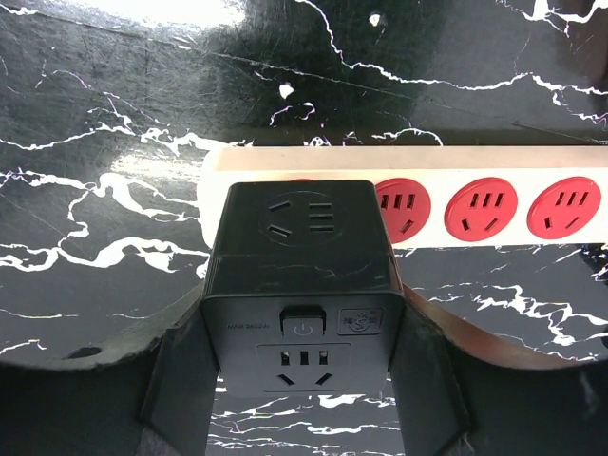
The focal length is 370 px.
Q1. How much jaw opening does the plug @ (302,303) require?
A1. 5.6 cm

Q2. how far apart the plug @ (302,303) and the white power strip @ (444,170)
A2. 10.5 cm

